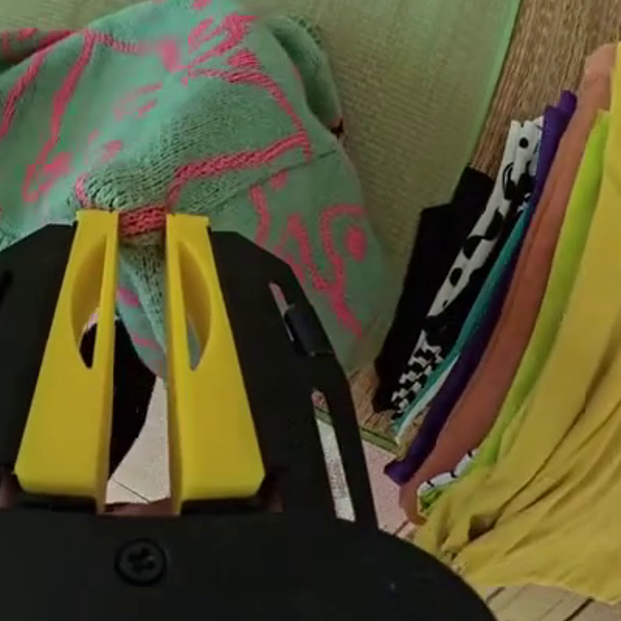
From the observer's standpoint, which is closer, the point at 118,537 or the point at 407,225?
the point at 118,537

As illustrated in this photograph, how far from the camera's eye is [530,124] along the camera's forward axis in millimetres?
386

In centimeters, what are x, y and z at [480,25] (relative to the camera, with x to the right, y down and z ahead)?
(19.4, -26.4, 37.7)

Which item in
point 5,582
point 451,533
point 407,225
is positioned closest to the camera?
point 5,582

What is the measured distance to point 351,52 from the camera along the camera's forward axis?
0.380m

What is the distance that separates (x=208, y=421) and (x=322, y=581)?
0.032 metres

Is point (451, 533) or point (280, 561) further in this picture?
point (451, 533)

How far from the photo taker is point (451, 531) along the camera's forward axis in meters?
0.264

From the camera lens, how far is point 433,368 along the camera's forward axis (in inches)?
16.08

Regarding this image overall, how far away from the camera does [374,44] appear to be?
0.379 metres

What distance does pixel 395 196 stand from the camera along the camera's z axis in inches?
16.49

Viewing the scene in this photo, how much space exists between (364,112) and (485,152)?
0.129 metres

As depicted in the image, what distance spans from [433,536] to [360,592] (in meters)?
0.251

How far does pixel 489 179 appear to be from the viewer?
41.0 cm

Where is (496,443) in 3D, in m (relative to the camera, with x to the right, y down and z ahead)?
(0.122, 0.085, 0.274)

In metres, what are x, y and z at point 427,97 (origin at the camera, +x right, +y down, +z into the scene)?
(0.125, -0.195, 0.395)

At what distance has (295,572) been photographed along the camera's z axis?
0.054 m

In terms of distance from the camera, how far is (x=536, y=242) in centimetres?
30.8

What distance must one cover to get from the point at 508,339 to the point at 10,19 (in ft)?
1.948

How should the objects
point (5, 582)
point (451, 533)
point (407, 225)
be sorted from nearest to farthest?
point (5, 582), point (451, 533), point (407, 225)

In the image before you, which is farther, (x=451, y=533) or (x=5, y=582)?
(x=451, y=533)

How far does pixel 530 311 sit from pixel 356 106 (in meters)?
0.238
